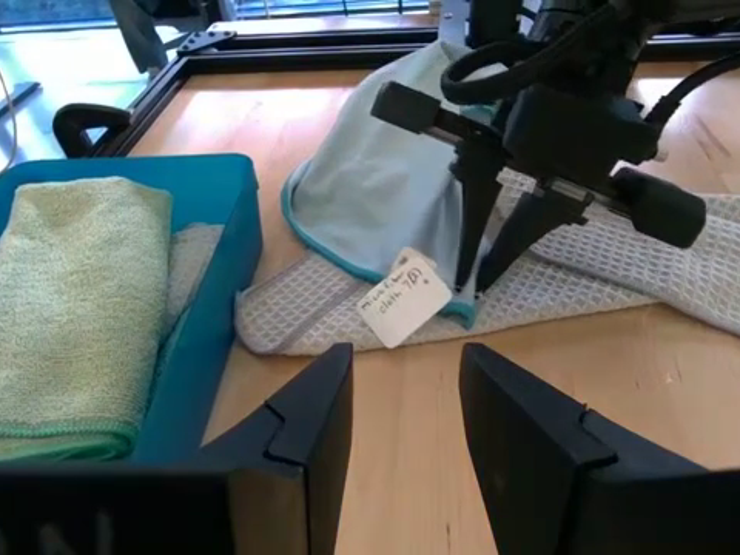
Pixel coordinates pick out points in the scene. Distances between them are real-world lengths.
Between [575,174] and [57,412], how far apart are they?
0.848 feet

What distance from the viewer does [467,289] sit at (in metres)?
0.306

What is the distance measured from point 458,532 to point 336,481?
0.178m

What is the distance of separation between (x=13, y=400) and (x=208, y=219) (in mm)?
180

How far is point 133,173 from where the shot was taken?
1.165 ft

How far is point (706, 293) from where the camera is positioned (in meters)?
0.302

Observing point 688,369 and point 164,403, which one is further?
point 688,369

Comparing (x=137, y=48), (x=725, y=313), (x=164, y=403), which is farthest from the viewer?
(x=137, y=48)

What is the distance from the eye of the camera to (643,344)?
11.48 inches

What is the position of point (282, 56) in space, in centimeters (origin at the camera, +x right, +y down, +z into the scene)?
(-10.2, -25.9, 58.2)

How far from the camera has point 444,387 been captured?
28.3 centimetres

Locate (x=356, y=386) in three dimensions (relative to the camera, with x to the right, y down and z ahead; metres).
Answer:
(-0.008, 0.063, 0.288)

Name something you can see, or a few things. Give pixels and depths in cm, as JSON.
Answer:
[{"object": "pale green towel", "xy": [54, 301], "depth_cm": 26.5}, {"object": "pale blue towel", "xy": [376, 176], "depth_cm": 40.3}]

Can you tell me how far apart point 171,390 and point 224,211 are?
168 mm

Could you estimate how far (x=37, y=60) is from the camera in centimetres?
292.9

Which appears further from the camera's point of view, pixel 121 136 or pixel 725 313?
pixel 121 136

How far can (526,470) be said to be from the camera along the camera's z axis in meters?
0.074

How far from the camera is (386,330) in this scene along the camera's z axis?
0.974 feet
